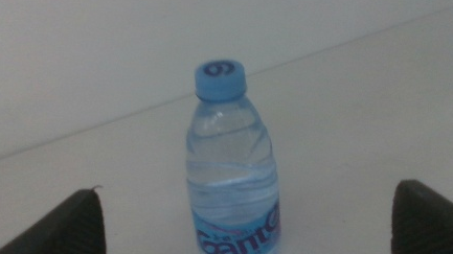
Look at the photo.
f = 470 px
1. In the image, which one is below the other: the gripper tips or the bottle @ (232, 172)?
the gripper tips
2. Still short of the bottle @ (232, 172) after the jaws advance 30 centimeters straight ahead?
no
